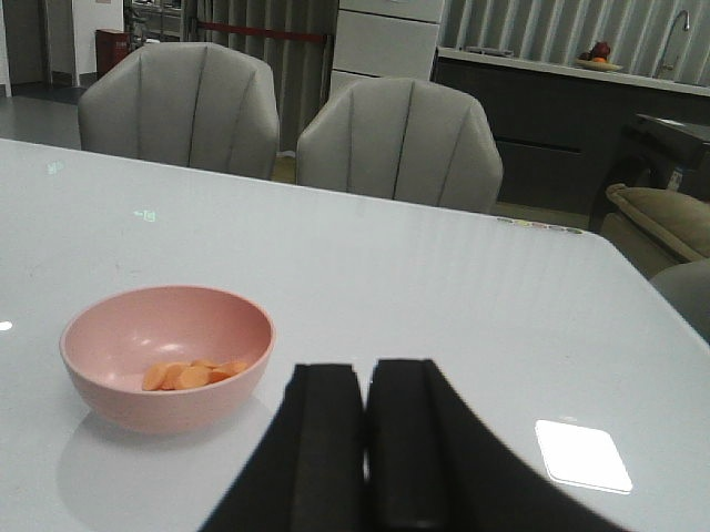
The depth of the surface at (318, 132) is 1196 mm.
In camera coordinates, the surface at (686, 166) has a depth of 1503 mm.
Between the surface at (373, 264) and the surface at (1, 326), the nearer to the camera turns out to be the surface at (1, 326).
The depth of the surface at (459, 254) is 722 mm.
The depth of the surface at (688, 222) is 1251 mm.
